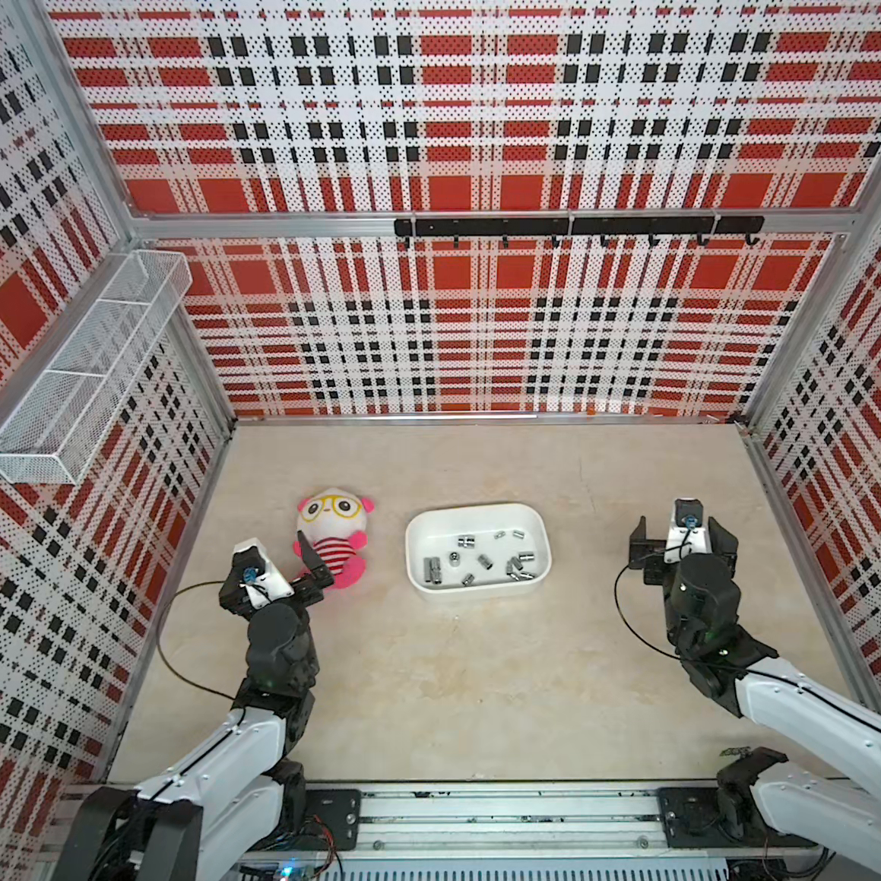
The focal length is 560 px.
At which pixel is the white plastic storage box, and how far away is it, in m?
(451, 547), 1.028 m
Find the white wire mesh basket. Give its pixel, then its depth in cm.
(54, 436), 69.5 cm
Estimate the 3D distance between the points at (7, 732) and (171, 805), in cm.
40.6
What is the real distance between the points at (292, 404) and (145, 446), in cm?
35.3
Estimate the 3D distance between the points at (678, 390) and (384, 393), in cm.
65.6
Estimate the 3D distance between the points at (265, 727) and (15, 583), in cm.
38.8
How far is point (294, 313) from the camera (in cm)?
107.7
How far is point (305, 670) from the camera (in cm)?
68.1
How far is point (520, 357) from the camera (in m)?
1.18
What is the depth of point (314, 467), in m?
1.15
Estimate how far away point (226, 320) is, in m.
1.08
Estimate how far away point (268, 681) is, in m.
0.65
